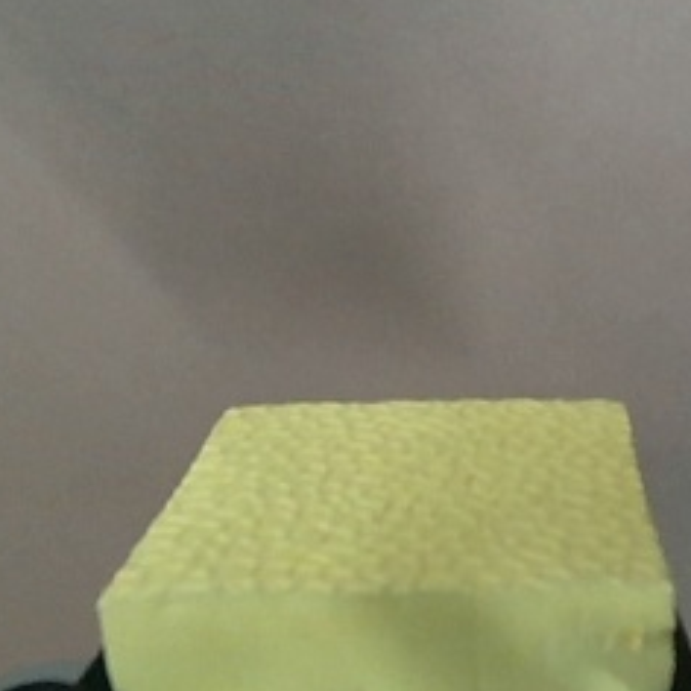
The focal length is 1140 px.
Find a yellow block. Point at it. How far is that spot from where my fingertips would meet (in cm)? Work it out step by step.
Where the fingertips would meet: pixel (415, 646), depth ≈ 16.4 cm
Yellow block: pixel (390, 616), depth ≈ 11.6 cm
Forward = object depth - fingertip depth = 11.6 - 16.4 = -4.8 cm
Right of the fingertips ≈ 0.1 cm
Down from the fingertips ≈ -2.1 cm
Total distance = √(forward² + right² + down²) = √((-4.8)² + 0.1² + (-2.1)²) = 5.2 cm
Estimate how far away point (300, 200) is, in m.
0.273
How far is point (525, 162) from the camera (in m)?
0.263
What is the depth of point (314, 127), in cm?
26.8
